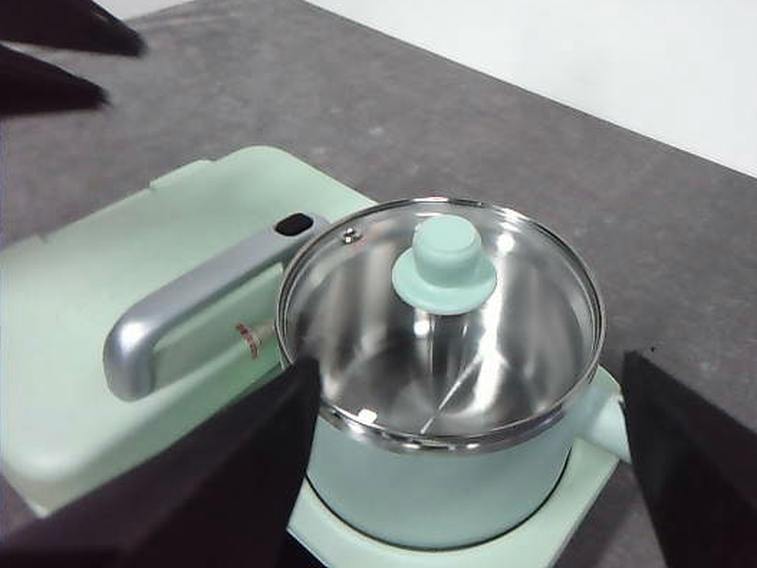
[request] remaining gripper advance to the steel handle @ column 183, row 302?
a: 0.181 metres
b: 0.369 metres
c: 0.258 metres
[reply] a
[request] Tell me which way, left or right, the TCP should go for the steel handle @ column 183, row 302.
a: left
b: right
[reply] a
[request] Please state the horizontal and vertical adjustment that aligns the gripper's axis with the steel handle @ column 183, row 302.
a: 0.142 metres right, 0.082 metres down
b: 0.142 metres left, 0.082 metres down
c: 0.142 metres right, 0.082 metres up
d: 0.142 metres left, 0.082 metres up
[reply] b
